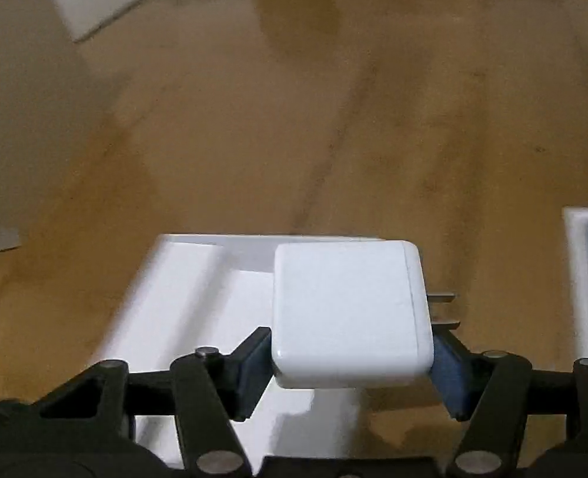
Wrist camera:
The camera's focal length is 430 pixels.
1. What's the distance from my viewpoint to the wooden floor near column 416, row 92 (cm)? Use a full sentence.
Along the camera's viewing axis, the wooden floor near column 416, row 92 is 43.8 cm out.
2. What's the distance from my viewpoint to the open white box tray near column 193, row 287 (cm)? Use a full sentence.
Along the camera's viewing axis, the open white box tray near column 193, row 287 is 29.2 cm out.
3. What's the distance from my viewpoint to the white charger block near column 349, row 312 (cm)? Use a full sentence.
Along the camera's viewing axis, the white charger block near column 349, row 312 is 13.1 cm out.
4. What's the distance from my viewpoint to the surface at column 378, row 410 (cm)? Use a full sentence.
Along the camera's viewing axis, the surface at column 378, row 410 is 22.7 cm out.
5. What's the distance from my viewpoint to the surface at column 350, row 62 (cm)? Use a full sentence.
Along the camera's viewing axis, the surface at column 350, row 62 is 52.8 cm out.
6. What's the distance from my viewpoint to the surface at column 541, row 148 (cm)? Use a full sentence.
Along the camera's viewing axis, the surface at column 541, row 148 is 32.8 cm out.
